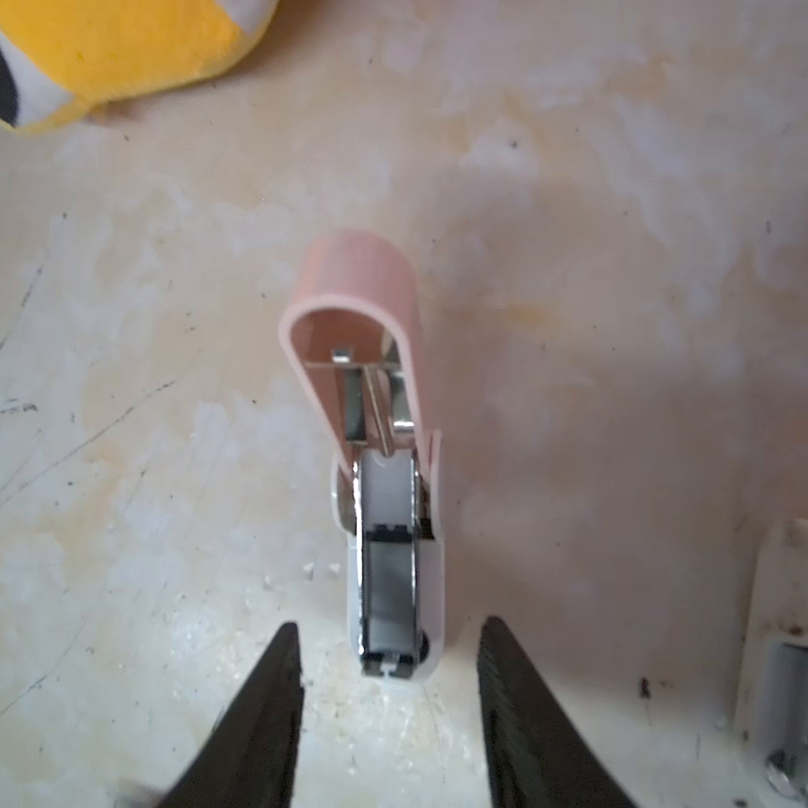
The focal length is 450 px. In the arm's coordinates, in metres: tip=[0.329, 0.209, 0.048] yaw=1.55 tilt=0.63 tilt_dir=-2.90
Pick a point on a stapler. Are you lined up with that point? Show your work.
Stapler: pixel (392, 560)
Spot straight below the gripper: (395, 623)
Error right in the image ≈ 0.000 m
Error up in the image ≈ 0.015 m
Image right, in the arm's axes = (cos(yaw), sin(yaw)) = (cos(1.55), sin(1.55)) = (0.021, 1.000)
Image up, in the arm's axes = (-sin(yaw), cos(yaw)) = (-1.000, 0.021)
Move = error right × image right + error up × image up = 0.000 × (0.021, 1.000) + 0.015 × (-1.000, 0.021) = (-0.015, 0.000) m
New position = tip + move = (0.329, 0.209) + (-0.015, 0.000) = (0.314, 0.209) m
Length of the move = √((-0.015)² + 0.000²) = 0.015 m
Lined up (within 0.02 m)? 0.015 < 0.02, so yes
